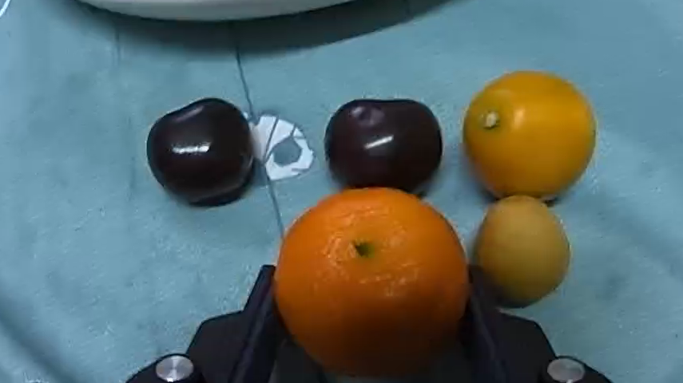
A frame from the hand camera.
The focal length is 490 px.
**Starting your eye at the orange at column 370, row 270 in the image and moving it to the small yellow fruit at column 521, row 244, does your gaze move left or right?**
right

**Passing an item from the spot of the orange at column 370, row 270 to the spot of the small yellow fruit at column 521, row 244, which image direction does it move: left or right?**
right

